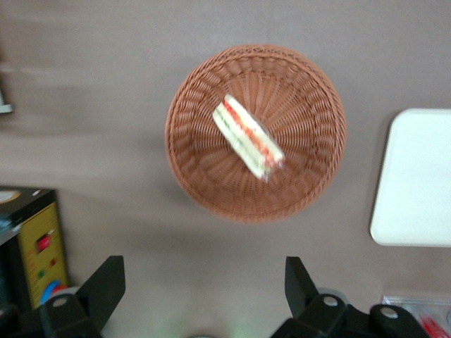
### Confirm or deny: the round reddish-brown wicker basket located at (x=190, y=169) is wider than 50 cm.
no

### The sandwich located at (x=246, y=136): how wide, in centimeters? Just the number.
5.3

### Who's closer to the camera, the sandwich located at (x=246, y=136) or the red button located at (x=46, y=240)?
sandwich

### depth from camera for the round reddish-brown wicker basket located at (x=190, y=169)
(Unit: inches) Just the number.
19.2

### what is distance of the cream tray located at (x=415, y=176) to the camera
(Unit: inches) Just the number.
20.1

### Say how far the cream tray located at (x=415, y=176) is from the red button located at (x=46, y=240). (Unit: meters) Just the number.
0.702

